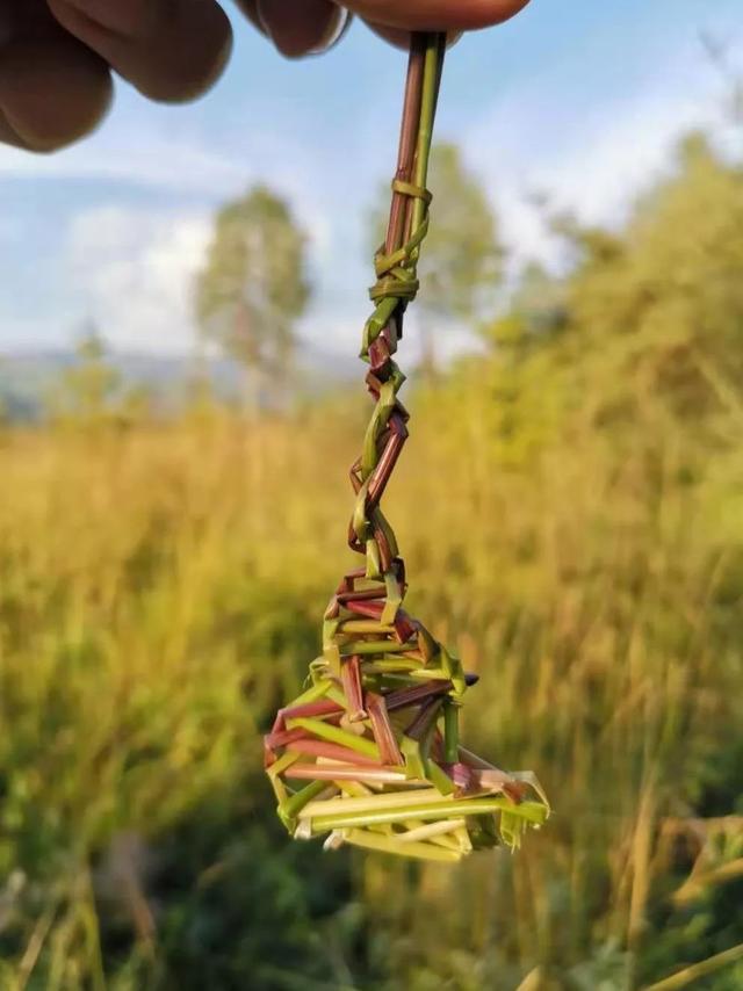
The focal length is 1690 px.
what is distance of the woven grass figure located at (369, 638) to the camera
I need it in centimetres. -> 23.9 cm
